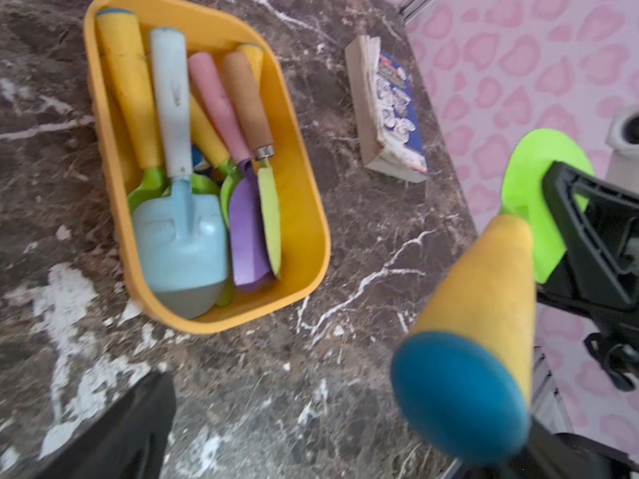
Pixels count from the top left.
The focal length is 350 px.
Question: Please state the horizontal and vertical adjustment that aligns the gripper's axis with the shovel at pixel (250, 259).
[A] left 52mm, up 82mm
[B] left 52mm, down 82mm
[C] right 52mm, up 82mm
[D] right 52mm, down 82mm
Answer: [B]

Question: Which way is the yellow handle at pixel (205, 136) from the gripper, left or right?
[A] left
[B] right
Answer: [A]

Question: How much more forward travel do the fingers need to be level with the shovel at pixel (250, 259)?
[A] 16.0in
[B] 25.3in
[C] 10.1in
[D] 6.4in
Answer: [D]

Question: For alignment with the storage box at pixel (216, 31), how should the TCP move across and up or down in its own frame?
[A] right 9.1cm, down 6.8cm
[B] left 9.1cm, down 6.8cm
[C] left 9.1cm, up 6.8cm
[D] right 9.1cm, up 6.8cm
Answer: [C]

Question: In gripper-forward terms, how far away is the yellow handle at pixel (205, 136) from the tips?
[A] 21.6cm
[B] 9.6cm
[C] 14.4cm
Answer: [A]

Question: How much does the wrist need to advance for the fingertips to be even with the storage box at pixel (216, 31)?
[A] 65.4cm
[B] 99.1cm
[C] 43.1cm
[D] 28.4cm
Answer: [D]

